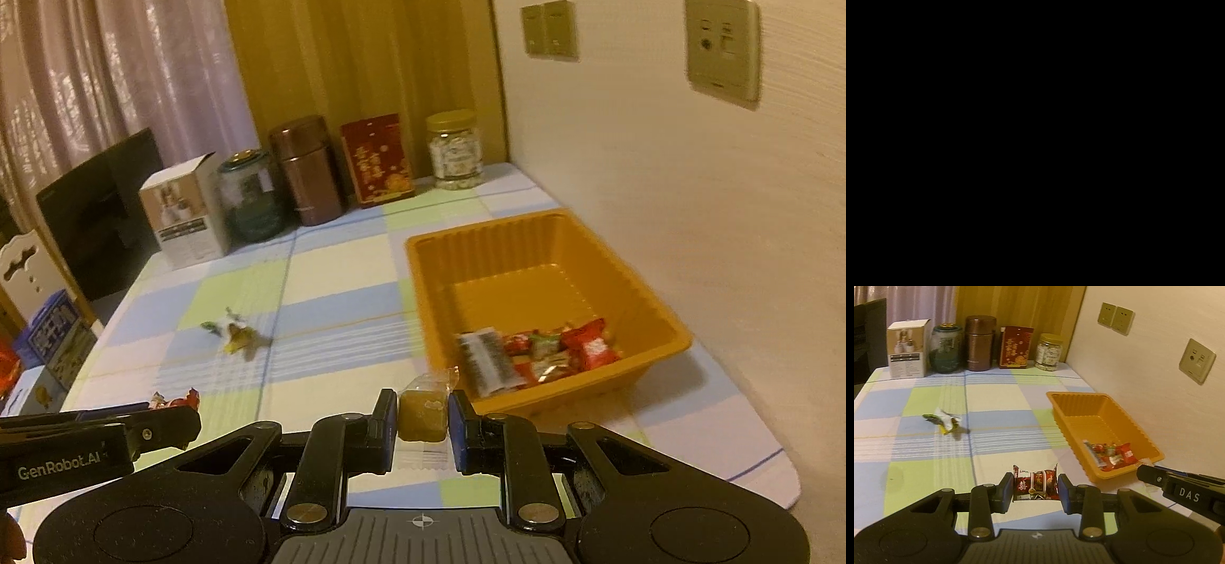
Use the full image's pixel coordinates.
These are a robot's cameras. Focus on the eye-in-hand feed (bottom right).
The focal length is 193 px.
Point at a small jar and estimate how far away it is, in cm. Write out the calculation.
Position in the image: (1049, 352)
Opposite edges: (1036, 350), (1061, 354)
Size in the image = √((1061 - 1036)² + (354 - 350)²) = 25 px
Real size ≈ 9.7 cm
Depth = focal length × real size / size in the image = 193 × 9.7 / 25 = 74.9 cm
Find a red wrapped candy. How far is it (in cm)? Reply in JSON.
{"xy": [1035, 484], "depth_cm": 14.9}
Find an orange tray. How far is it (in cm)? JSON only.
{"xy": [1093, 397], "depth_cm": 52.7}
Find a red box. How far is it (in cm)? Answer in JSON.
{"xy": [1016, 347], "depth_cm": 64.6}
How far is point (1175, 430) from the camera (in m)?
0.406
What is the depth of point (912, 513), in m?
0.062
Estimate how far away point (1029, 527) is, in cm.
27.8
